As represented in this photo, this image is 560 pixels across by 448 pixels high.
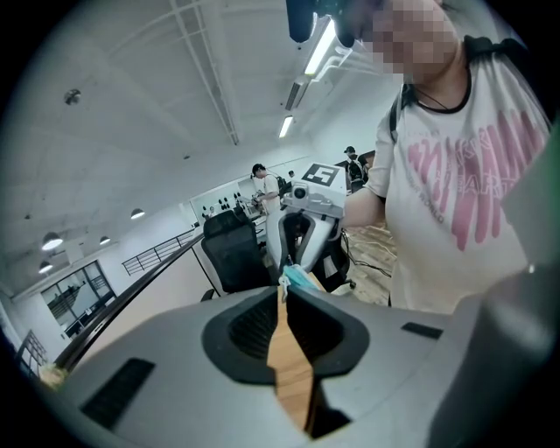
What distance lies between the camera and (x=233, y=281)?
1088 mm

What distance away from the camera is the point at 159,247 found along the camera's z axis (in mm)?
3803

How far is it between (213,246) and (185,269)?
32.3cm

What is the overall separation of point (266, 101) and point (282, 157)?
2148 millimetres

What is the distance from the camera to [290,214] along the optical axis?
19.1 centimetres

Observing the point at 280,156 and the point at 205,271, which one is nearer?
the point at 205,271

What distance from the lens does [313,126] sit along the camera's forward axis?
4.085 metres

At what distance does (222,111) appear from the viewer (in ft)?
7.433

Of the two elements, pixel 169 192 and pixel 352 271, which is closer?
pixel 352 271

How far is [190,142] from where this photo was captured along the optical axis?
298.7cm

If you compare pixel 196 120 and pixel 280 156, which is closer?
pixel 196 120

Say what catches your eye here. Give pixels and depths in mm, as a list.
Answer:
- pouch [298,278]: 116 mm

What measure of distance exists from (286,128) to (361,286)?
12.634 ft

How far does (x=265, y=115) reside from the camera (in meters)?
3.040

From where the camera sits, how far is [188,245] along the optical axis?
98.8 centimetres

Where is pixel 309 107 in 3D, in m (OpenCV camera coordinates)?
(0.805, -3.179, 2.942)

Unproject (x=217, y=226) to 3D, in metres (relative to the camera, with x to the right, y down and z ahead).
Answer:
(-0.550, 0.047, 1.080)

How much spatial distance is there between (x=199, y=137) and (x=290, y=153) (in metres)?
3.111
